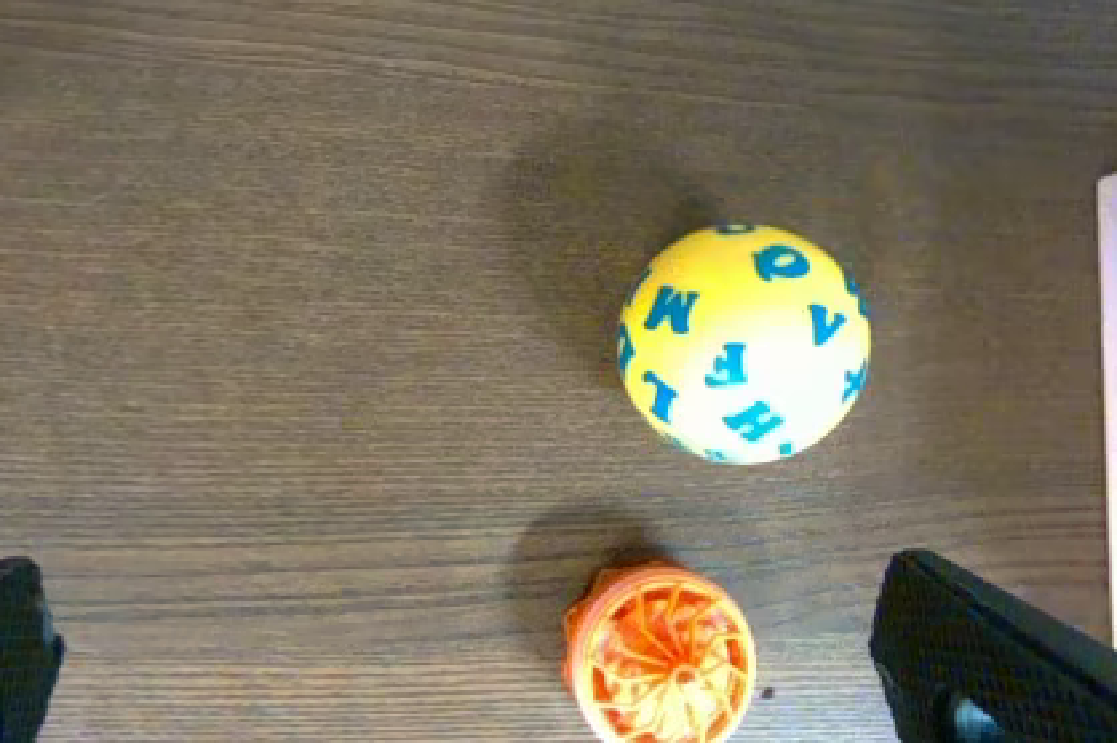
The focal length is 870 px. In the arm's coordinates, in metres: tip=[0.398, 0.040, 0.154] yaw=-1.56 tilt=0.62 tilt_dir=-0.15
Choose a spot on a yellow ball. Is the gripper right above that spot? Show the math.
Yellow ball: pixel (746, 335)
Where the gripper would land: (404, 494)
Error right in the picture ≈ 0.079 m
Error up in the picture ≈ 0.042 m
Picture right, in the arm's axes = (cos(yaw), sin(yaw)) = (cos(-1.56), sin(-1.56)) = (0.011, -1.000)
Picture up, in the arm's axes = (-sin(yaw), cos(yaw)) = (1.000, 0.011)
Move = error right × picture right + error up × picture up = 0.079 × (0.011, -1.000) + 0.042 × (1.000, 0.011) = (0.043, -0.079) m
Target = tip + move = (0.398, 0.040) + (0.043, -0.079) = (0.441, -0.039) m
Distance to move = √(0.043² + (-0.079)²) = 0.090 m
Lined up (within 0.02 m)? 0.090 ≥ 0.02, so no
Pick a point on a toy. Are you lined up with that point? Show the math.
Toy: pixel (658, 629)
Where the gripper would land: (404, 494)
Error right in the picture ≈ 0.070 m
Error up in the picture ≈ -0.035 m
Picture right, in the arm's axes = (cos(yaw), sin(yaw)) = (cos(-1.56), sin(-1.56)) = (0.011, -1.000)
Picture up, in the arm's axes = (-sin(yaw), cos(yaw)) = (1.000, 0.011)
Move = error right × picture right + error up × picture up = 0.070 × (0.011, -1.000) + (-0.035) × (1.000, 0.011) = (-0.034, -0.070) m
Target = tip + move = (0.398, 0.040) + (-0.034, -0.070) = (0.364, -0.030) m
Distance to move = √((-0.034)² + (-0.070)²) = 0.078 m
Lined up (within 0.02 m)? 0.078 ≥ 0.02, so no
